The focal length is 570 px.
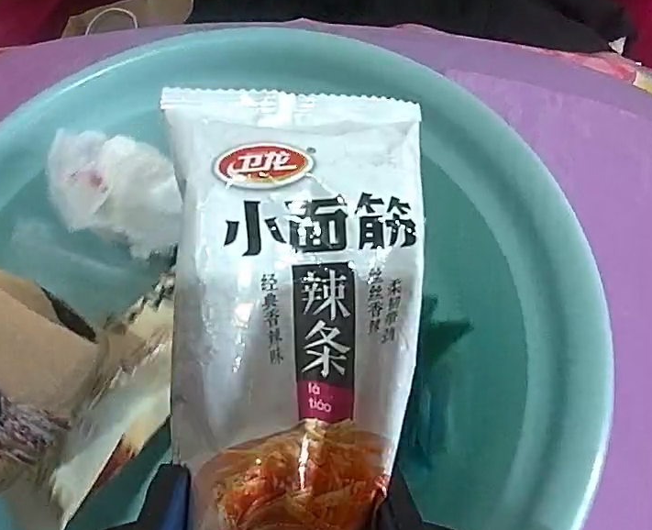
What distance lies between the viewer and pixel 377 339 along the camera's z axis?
0.364 feet

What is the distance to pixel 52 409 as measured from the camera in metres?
0.132

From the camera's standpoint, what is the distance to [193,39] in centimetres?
22.6

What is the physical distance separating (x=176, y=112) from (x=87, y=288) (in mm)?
111

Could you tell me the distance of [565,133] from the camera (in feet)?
1.000

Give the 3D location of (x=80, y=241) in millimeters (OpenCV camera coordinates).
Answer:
(-107, -12, 231)

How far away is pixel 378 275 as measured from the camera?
0.116 meters

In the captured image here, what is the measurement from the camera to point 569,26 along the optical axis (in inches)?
27.46

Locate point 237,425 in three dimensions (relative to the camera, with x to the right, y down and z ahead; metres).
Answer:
(-0.018, 0.032, 0.108)

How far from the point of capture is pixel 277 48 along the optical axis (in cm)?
22.4

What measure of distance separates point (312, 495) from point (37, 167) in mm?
198

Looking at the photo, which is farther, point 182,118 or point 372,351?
point 182,118

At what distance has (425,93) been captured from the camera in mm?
206

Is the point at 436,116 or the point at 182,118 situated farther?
the point at 436,116

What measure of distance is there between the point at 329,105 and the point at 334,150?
16 millimetres

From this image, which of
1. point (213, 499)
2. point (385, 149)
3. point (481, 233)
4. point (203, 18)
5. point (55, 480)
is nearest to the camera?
point (213, 499)

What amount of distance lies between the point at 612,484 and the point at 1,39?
0.933 m

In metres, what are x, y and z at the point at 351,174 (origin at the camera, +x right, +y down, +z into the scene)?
(0.006, -0.020, 0.126)

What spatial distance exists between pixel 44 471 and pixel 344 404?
0.379ft

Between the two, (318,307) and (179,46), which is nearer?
(318,307)

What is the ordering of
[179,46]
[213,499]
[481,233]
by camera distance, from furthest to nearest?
[179,46]
[481,233]
[213,499]

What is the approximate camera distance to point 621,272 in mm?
259

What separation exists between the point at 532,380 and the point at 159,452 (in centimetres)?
14.1
